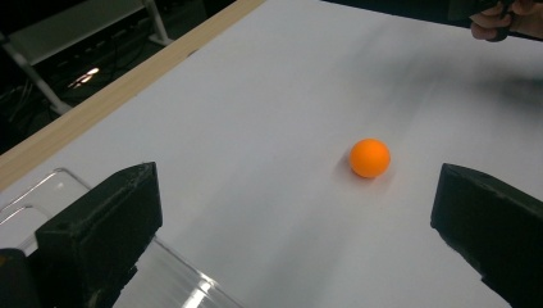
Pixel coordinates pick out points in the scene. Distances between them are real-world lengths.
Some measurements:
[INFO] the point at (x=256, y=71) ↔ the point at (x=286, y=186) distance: 22.0 cm
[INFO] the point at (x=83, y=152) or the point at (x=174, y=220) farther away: the point at (x=83, y=152)
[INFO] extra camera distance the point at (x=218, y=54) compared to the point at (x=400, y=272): 23.8 cm
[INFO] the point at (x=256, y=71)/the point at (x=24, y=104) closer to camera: the point at (x=256, y=71)
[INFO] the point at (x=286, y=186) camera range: 30.3 cm
